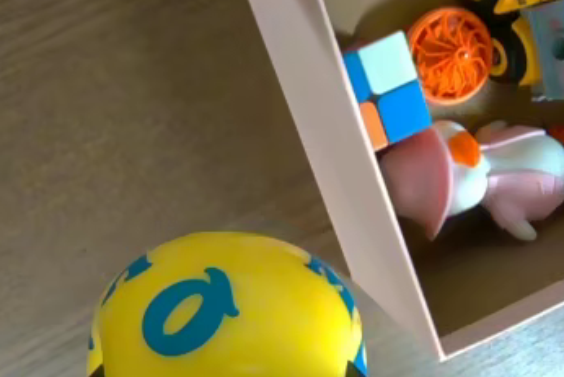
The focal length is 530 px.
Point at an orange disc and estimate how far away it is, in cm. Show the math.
Pixel: (449, 36)
Opposite edges: (439, 8), (467, 99)
Apparent size = sqrt((467 - 439)^2 + (99 - 8)^2) = 95 px
True size ≈ 5.1 cm
Depth = focal length * true size / apparent size = 530 * 5.1 / 95 = 28.5 cm
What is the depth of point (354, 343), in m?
0.092
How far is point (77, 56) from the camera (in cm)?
28.1
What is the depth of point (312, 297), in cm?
8.9
